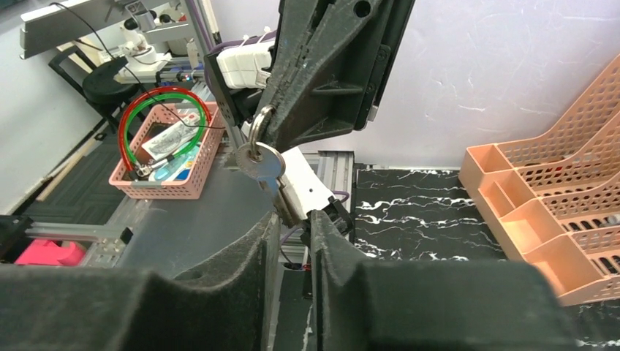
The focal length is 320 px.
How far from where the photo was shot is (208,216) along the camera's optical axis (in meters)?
0.756

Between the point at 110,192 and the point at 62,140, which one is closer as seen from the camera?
the point at 110,192

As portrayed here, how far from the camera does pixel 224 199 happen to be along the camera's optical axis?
2.588 ft

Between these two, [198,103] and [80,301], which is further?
[198,103]

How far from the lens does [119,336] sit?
0.098 feet

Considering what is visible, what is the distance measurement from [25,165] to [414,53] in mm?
2334

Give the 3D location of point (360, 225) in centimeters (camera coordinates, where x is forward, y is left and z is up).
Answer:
(68.9, -10.8, -10.2)

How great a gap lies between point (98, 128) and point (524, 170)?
109.28 inches

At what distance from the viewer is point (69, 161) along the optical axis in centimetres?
218.5

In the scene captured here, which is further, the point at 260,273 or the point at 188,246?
the point at 188,246

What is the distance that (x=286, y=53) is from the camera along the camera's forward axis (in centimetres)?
13.7

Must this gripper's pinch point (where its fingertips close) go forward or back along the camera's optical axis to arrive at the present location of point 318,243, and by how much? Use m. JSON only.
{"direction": "back", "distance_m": 0.050}

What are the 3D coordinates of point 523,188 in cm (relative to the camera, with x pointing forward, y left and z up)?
(61.0, -41.3, -1.8)

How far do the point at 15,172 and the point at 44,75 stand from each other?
64.4cm

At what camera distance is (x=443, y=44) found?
61.6cm

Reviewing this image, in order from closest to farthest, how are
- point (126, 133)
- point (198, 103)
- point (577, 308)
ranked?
point (577, 308)
point (126, 133)
point (198, 103)

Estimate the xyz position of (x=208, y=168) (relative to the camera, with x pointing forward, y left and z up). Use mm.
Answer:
(851, 273, 28)

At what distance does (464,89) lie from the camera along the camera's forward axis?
0.676 m

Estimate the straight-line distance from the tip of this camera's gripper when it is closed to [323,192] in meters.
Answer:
0.392

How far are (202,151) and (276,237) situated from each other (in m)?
0.730

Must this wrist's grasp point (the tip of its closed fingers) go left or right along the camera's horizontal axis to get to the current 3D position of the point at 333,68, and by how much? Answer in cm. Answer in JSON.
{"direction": "right", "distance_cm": 1.9}

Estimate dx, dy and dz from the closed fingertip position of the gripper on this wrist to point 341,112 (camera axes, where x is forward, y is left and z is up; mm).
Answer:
(31, -25, 55)

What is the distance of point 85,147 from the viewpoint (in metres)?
2.310

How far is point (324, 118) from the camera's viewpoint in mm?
178

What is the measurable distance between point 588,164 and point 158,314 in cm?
85.8

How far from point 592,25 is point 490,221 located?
39.2cm

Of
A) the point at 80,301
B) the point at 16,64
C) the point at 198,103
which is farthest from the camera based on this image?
the point at 16,64
